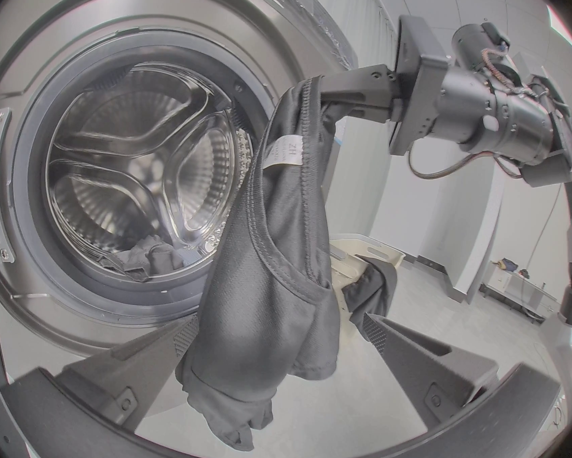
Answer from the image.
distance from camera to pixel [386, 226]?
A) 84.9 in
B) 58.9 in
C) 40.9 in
A
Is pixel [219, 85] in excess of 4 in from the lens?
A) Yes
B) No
A
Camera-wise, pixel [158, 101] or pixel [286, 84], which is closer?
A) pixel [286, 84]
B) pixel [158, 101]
A
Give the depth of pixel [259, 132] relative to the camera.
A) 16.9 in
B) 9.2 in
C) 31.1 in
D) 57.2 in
B
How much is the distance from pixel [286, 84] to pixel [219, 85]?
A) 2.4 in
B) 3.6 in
B
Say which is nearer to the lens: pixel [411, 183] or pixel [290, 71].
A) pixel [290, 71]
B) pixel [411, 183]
A
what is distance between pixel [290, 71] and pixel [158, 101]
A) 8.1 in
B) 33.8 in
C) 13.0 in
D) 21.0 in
C
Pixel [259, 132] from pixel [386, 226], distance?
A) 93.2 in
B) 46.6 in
A
